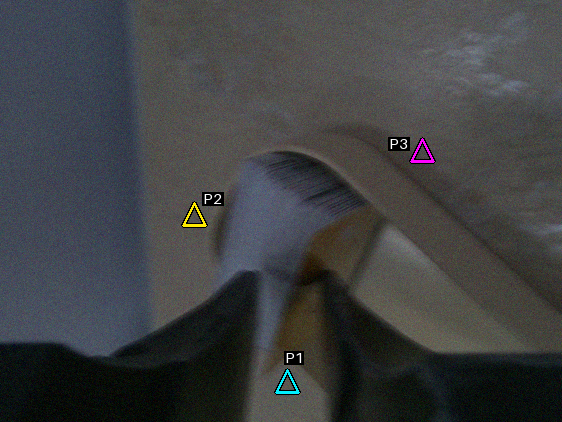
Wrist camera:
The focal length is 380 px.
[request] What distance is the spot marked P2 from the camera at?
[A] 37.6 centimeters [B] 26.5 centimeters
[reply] [B] 26.5 centimeters
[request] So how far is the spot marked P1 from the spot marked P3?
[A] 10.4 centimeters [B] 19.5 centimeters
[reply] [B] 19.5 centimeters
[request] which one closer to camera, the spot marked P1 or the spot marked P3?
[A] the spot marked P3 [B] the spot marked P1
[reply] [A] the spot marked P3
